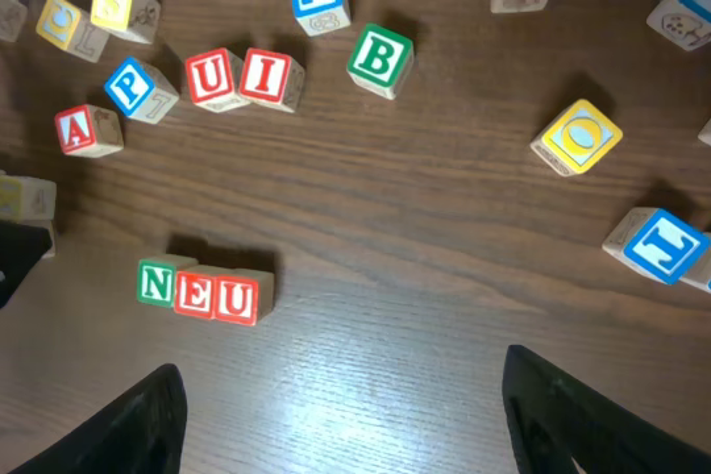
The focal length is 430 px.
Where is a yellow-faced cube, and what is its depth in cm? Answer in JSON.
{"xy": [581, 136], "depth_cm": 22.6}
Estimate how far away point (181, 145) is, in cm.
31.5
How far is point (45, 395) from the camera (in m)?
0.37
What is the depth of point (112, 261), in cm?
33.8
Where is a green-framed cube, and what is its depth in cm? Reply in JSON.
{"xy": [379, 67], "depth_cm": 24.8}
